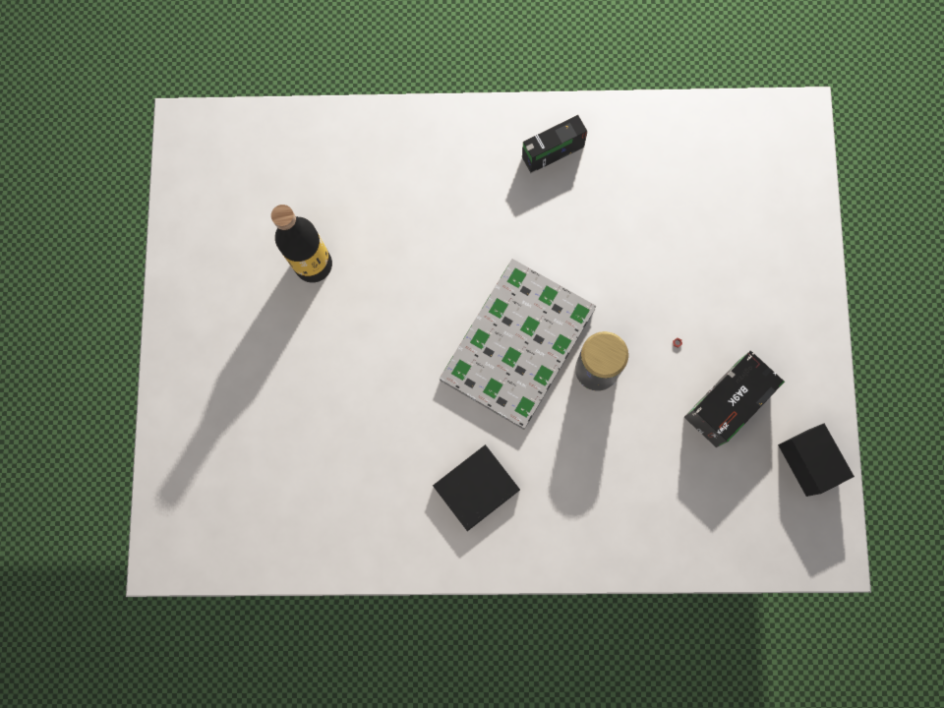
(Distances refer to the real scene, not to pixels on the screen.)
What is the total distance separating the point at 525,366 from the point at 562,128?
1.200 ft

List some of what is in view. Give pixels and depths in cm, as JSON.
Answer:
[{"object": "book", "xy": [517, 343], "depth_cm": 152.3}, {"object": "box", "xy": [554, 144], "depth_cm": 153.8}]

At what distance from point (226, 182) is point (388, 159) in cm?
25.9

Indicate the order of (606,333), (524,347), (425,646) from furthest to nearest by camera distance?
(425,646)
(524,347)
(606,333)

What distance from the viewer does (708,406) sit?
1.440 metres

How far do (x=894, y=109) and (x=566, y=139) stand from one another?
1.320 meters

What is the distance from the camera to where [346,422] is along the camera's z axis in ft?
5.014

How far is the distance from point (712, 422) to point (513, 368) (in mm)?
298

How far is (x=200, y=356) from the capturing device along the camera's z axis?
155.4 cm

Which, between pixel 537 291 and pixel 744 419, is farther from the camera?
pixel 537 291

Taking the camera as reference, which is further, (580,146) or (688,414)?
(580,146)

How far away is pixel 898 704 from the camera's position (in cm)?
221.4

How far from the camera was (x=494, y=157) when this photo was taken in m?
1.604

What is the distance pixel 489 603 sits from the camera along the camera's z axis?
2.278 meters

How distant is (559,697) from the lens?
7.333 ft

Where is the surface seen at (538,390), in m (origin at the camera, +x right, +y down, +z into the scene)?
(0.098, 0.055, 1.509)

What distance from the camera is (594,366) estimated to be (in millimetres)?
1411

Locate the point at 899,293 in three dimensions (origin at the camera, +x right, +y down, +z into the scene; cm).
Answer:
(100.3, -14.2, 239.1)
